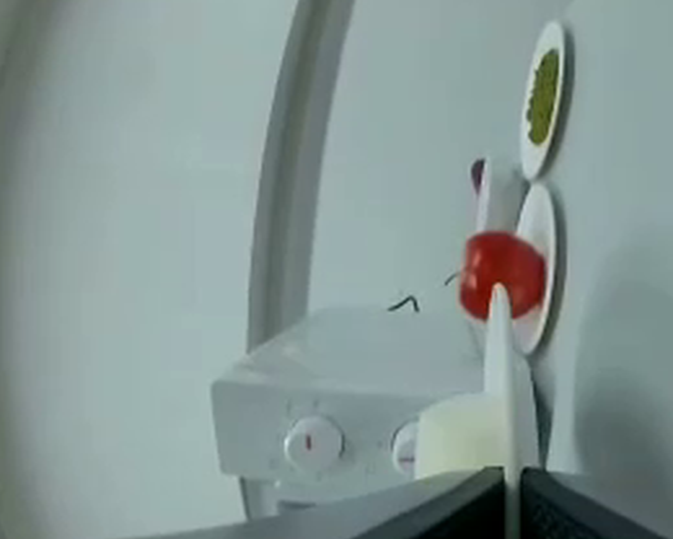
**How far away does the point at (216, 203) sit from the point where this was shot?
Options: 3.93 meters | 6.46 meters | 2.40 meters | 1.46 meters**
1.46 meters

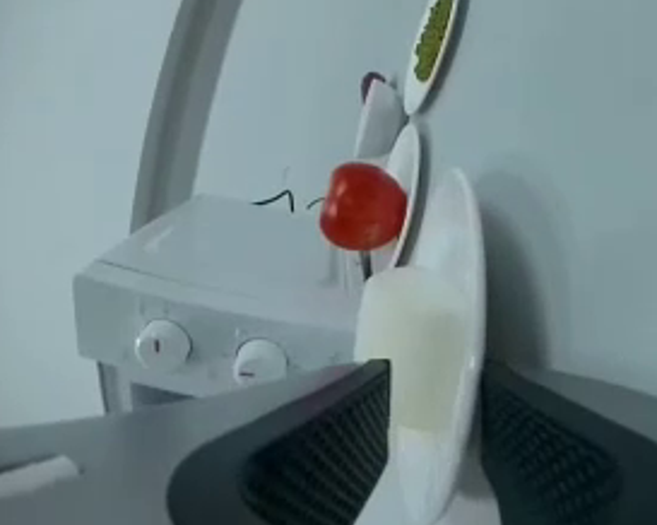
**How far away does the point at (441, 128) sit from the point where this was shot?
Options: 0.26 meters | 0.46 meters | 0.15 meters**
0.26 meters

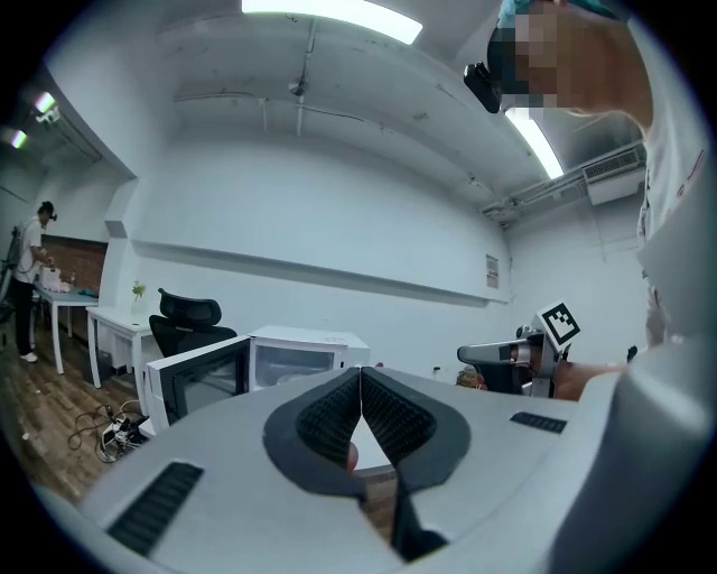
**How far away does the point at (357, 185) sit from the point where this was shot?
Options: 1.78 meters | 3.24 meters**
1.78 meters

